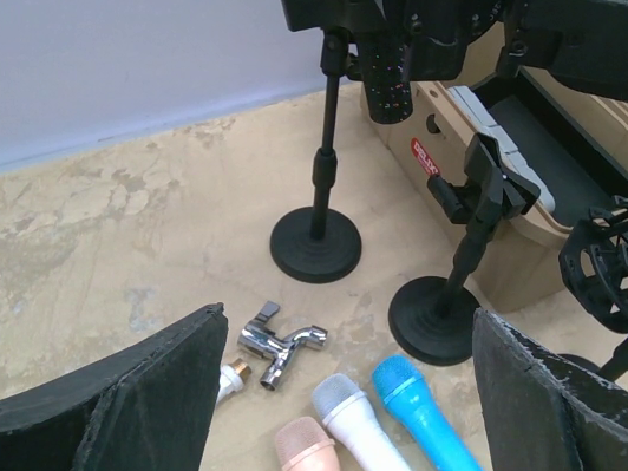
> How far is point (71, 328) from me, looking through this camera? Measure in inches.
21.1 inches
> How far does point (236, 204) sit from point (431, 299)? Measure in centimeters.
27.1 centimeters
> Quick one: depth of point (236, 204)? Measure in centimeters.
65.7 centimeters
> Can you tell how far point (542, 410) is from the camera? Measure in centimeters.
8.3 centimeters
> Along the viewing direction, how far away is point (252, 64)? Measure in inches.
30.2 inches
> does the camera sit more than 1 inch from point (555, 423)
Yep
